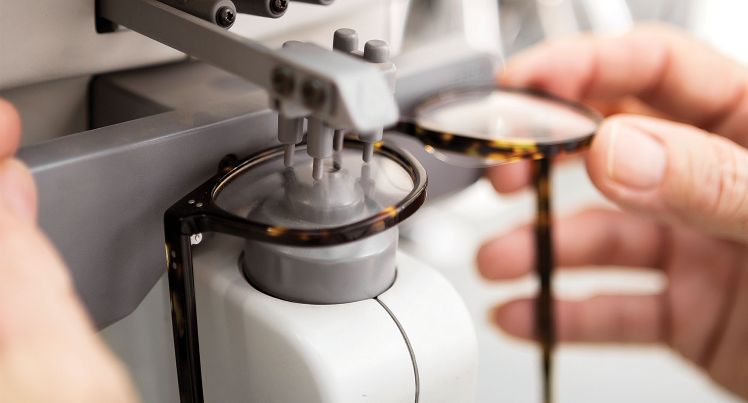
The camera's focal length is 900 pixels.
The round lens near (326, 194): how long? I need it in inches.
2.0 inches or so.

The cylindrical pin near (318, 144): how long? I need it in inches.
0.5 inches or so.

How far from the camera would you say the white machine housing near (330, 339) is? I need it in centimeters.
I'd say 19.8 centimeters.

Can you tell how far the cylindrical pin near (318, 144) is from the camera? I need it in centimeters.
The cylindrical pin near (318, 144) sits about 19.7 centimeters away.

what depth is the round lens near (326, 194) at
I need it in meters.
Maybe 0.208 meters.

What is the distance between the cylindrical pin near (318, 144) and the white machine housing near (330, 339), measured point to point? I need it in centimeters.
I get 4.3 centimeters.

